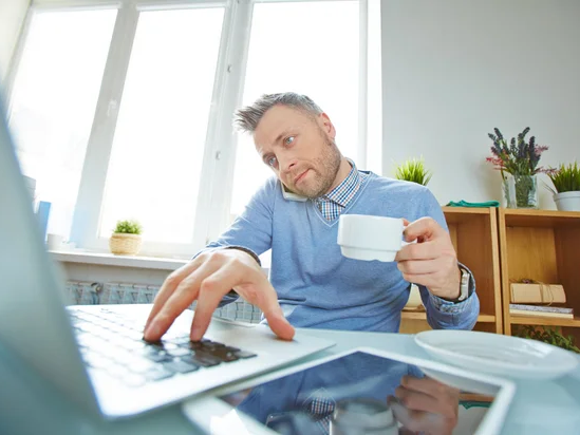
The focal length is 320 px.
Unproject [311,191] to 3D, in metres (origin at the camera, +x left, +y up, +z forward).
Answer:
(-0.06, 0.08, 0.94)

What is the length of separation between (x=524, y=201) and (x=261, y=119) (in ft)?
3.77

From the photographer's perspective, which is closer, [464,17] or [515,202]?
[515,202]

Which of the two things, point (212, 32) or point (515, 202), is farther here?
point (212, 32)

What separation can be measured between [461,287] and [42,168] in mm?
2419

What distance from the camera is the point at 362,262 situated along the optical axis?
2.70 feet

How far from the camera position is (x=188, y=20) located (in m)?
2.32

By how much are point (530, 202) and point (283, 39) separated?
180cm

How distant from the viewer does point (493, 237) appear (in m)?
1.21

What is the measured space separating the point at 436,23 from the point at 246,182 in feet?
4.65

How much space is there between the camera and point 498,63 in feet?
5.59

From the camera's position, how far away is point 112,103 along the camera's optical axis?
2.16m

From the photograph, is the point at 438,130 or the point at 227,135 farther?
the point at 227,135

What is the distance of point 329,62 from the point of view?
2.10 m

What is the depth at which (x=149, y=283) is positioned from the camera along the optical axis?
1.66 meters

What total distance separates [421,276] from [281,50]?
2.07 metres

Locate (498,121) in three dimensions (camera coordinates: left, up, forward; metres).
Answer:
(-1.08, 0.49, 1.64)

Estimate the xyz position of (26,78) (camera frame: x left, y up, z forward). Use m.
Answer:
(1.92, 1.01, 2.35)

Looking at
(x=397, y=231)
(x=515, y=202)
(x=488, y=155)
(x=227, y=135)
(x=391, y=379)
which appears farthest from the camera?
(x=227, y=135)

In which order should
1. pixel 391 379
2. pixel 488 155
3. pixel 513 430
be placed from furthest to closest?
pixel 488 155, pixel 391 379, pixel 513 430

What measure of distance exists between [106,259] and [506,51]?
2.37 metres

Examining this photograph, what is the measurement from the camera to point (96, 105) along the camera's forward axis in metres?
2.16

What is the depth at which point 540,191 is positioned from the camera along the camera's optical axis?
1.54m
